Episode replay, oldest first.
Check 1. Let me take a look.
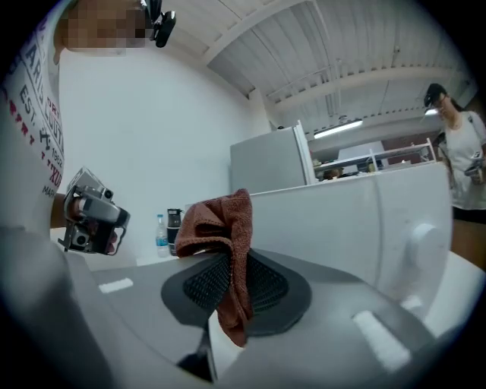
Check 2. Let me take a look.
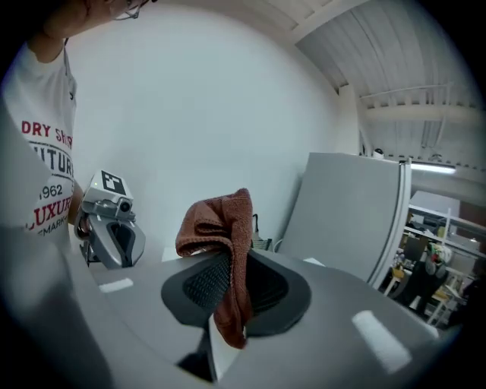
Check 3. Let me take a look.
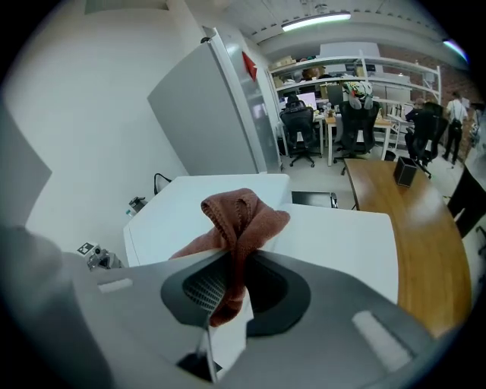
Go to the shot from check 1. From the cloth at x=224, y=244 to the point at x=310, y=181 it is 0.65 meters.
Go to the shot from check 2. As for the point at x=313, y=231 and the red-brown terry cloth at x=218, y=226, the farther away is the point at x=313, y=231.
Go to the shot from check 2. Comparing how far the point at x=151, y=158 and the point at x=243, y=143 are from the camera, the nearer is the point at x=151, y=158.
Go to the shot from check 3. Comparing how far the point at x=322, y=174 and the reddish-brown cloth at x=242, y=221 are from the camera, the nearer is the reddish-brown cloth at x=242, y=221.
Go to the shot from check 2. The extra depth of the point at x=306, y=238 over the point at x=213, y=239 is 0.45 meters.
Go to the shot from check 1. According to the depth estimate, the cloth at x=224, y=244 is 0.09 meters from the camera.
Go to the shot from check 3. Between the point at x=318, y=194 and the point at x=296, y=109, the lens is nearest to the point at x=318, y=194.
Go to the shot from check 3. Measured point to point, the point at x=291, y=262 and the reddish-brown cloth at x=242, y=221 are 0.05 meters apart.
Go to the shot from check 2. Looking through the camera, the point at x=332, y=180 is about 0.50 meters away.
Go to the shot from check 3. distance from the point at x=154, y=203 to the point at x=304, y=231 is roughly 0.54 meters
